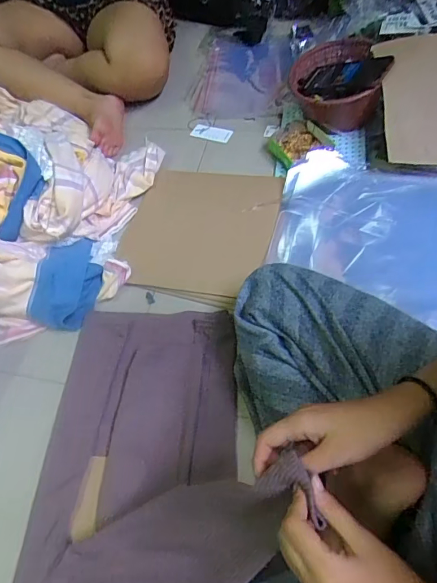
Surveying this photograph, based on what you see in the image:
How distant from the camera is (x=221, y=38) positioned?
3.594 feet

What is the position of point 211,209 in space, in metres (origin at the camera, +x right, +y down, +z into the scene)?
(-0.014, -0.164, 0.858)

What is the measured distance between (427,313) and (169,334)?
377 millimetres

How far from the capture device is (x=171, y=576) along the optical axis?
0.45 metres

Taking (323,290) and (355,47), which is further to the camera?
(355,47)

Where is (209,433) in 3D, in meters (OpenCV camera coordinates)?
(-0.013, 0.190, 0.572)

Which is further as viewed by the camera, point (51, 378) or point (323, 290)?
point (51, 378)

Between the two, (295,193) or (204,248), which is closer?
(295,193)

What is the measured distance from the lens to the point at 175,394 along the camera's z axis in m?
0.60

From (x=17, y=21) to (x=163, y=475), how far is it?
107.1 centimetres

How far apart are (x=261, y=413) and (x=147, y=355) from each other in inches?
8.21

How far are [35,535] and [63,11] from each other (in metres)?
1.08

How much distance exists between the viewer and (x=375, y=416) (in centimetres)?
33.3

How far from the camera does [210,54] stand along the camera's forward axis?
106.8 cm

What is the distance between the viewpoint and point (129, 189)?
2.687 feet

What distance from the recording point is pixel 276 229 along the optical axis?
747mm

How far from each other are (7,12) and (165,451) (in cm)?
103.0

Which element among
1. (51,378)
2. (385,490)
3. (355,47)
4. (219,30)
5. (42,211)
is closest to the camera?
(385,490)

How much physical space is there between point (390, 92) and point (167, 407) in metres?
0.71

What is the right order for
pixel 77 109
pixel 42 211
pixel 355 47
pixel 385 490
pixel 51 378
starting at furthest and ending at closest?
pixel 77 109
pixel 355 47
pixel 42 211
pixel 51 378
pixel 385 490

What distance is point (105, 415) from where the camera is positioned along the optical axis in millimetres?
614

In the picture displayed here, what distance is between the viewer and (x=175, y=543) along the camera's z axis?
1.477ft

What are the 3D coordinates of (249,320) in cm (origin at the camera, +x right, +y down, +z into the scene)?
(4.0, 3.8, 55.2)
